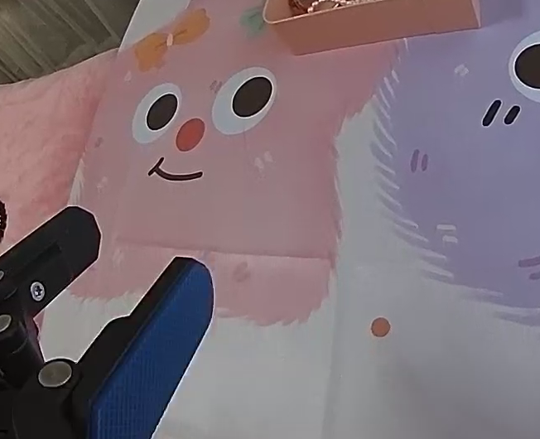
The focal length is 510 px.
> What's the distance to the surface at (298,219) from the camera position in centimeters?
37.3 cm, roughly.
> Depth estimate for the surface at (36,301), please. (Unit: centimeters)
Maybe 13.0 cm.
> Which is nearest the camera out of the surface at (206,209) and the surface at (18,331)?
The surface at (18,331).
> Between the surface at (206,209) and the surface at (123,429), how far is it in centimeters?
Estimated: 34.2 cm.
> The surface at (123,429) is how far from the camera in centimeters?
Around 8.5 cm.
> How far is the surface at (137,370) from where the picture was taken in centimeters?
9.2 cm, roughly.
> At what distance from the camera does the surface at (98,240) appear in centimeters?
Around 16.3 cm.
